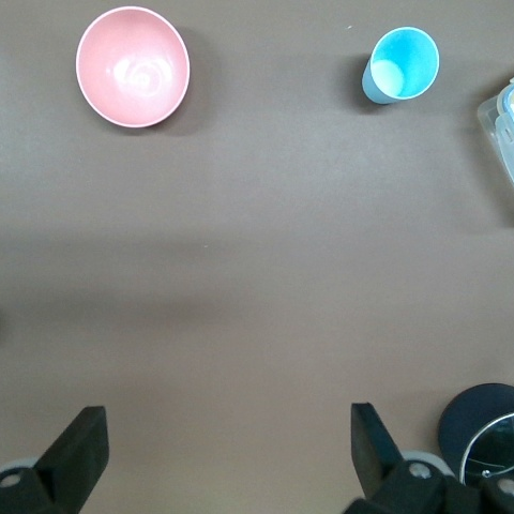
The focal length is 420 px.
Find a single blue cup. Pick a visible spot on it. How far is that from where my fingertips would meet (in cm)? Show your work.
Where the fingertips would meet: at (231, 409), depth ~ 16.4 cm
Single blue cup: at (401, 64), depth ~ 52.3 cm
Forward = object depth - fingertip depth = 52.3 - 16.4 = 35.9 cm
Right of the fingertips ~ 19.2 cm
Down from the fingertips ~ -30.6 cm
Total distance = sqrt(forward**2 + right**2 + down**2) = sqrt(35.9**2 + 19.2**2 + (-30.6)**2) = 50.9 cm
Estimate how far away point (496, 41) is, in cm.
53.0
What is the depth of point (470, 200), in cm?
56.6
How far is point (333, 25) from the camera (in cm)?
52.8
